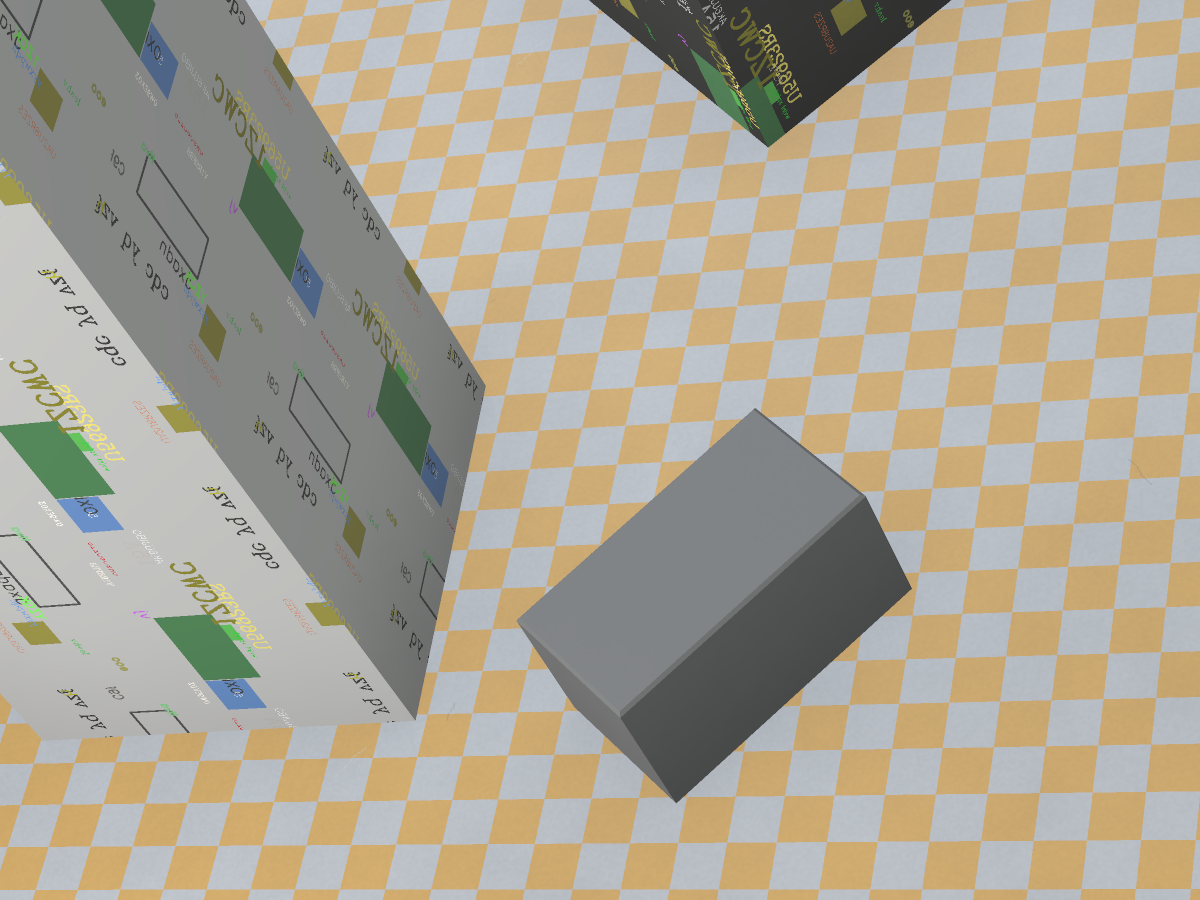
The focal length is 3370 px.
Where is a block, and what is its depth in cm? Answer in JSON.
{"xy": [717, 603], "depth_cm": 52.9}
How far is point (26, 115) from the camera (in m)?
0.47
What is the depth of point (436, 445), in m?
0.59
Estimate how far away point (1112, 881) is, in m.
0.51
